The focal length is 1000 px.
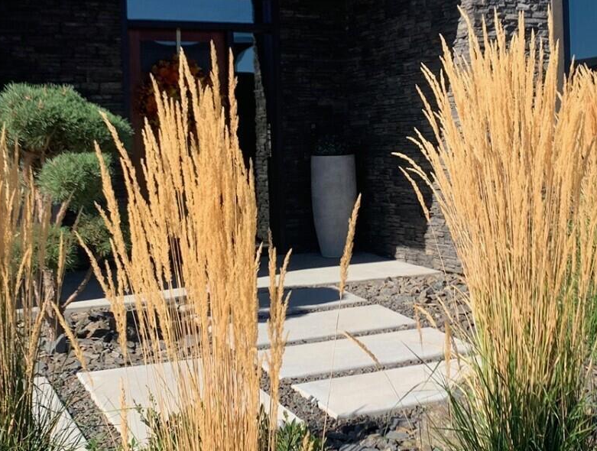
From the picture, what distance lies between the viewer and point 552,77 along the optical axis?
8.79 feet

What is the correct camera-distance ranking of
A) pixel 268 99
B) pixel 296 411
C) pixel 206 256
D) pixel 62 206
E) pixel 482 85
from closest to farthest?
1. pixel 206 256
2. pixel 482 85
3. pixel 296 411
4. pixel 62 206
5. pixel 268 99

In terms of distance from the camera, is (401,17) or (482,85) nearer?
(482,85)

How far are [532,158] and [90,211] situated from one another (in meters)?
3.40

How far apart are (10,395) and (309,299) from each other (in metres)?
3.65

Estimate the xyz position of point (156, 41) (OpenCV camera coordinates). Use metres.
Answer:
(-1.12, -1.48, 8.18)

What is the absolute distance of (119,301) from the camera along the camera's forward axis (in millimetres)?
2101

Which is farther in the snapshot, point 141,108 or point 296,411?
point 141,108

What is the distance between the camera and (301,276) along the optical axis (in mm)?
7483

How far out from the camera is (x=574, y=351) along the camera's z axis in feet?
8.84

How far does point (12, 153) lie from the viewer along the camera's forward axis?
5.24 m

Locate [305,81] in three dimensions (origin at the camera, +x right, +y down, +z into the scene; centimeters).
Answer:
(6, -122, 851)

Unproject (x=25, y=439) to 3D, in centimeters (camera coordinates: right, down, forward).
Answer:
(-74, 59, 296)

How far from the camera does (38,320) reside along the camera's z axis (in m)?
2.83

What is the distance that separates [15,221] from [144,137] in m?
1.36

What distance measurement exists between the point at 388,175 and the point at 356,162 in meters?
0.49

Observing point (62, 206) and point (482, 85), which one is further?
point (62, 206)

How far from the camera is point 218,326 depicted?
6.16 ft

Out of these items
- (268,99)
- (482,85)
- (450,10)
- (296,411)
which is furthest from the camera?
(268,99)

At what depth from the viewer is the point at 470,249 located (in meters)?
2.74

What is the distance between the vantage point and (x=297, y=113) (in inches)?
335

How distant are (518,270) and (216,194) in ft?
3.58

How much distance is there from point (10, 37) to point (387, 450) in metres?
5.24
